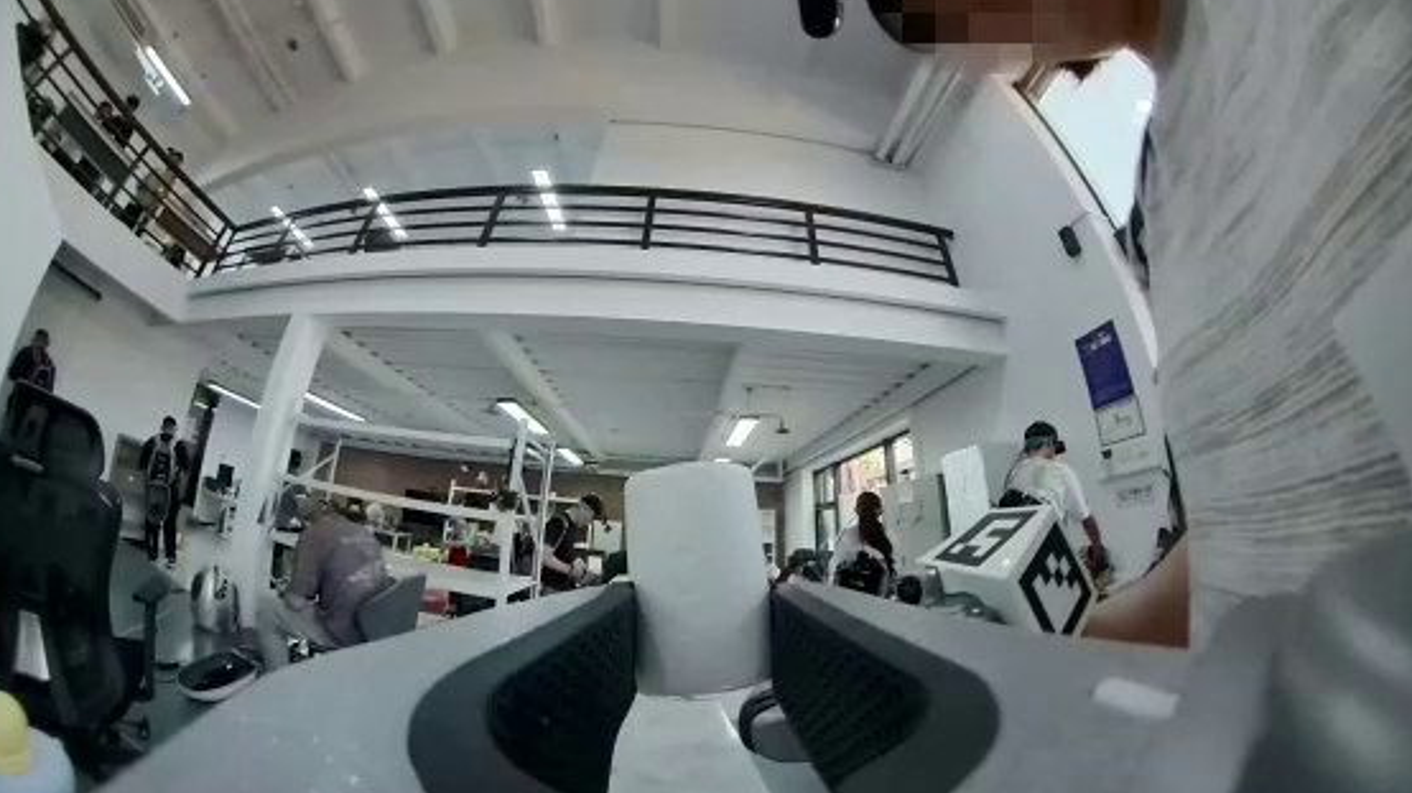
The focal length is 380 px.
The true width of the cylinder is 3.9 centimeters.
